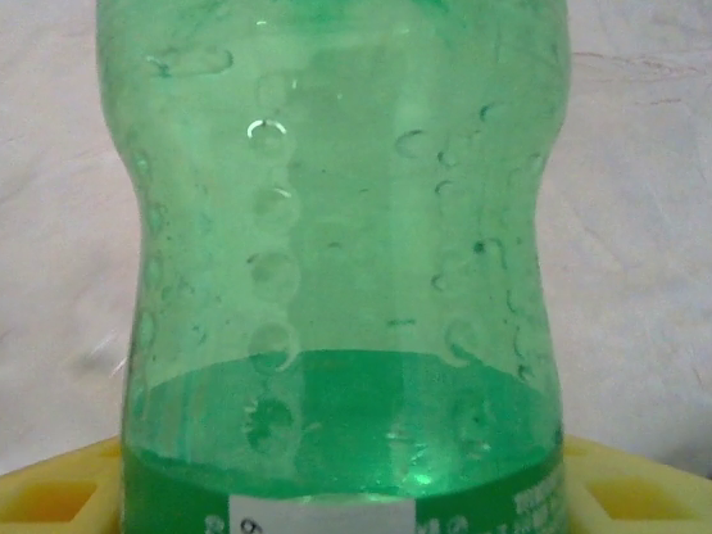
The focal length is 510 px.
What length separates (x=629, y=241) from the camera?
0.196 meters

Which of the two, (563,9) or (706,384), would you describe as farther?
(563,9)

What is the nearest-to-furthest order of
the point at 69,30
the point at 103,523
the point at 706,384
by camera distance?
the point at 103,523
the point at 706,384
the point at 69,30

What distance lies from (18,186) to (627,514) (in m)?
0.337

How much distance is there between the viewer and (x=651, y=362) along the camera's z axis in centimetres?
19.1

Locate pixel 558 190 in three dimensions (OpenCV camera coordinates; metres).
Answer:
(0.081, -0.031, 0.204)

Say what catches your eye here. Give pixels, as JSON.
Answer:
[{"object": "green bottle", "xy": [338, 272]}]

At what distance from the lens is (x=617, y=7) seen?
0.204 meters

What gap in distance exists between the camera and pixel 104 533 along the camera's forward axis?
0.061 m

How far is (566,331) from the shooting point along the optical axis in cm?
19.9

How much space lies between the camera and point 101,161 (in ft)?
0.901

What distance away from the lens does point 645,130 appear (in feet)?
0.648

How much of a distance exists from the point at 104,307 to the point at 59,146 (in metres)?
0.102

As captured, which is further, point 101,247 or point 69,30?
point 69,30

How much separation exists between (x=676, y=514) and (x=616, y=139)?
16.7cm

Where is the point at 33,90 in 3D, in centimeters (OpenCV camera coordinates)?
(-19.7, -10.8, 29.6)

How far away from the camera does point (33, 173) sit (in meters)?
0.289
